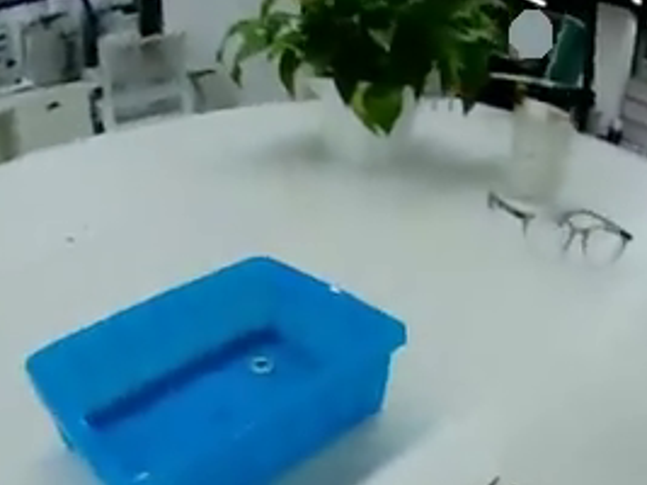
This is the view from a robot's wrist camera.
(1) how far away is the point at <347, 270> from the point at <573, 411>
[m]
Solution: 0.215 metres
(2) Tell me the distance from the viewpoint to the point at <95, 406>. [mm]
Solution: 253 millimetres
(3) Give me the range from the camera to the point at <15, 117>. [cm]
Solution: 218.7 centimetres
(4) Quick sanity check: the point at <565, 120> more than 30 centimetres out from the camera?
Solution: yes
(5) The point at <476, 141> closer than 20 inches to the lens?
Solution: no
